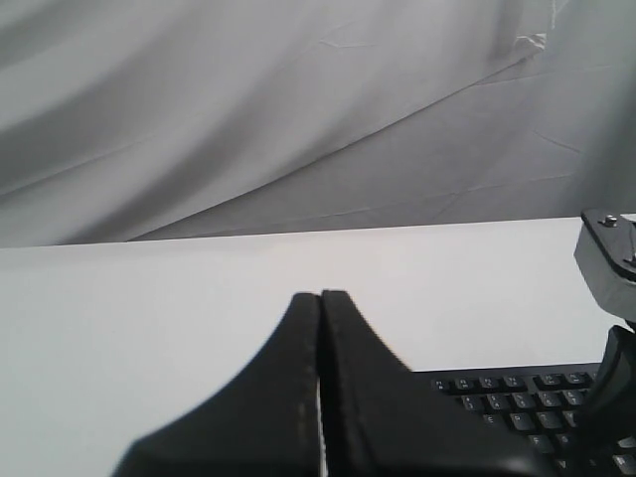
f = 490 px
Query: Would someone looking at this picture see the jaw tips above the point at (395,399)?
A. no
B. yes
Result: B
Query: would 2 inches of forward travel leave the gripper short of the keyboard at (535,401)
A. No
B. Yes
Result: B
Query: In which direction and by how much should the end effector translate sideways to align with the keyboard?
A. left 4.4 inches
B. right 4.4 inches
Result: B
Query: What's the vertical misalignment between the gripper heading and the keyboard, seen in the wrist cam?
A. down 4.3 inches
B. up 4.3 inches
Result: A
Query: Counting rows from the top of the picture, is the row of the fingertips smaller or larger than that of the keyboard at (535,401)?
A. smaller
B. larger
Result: A
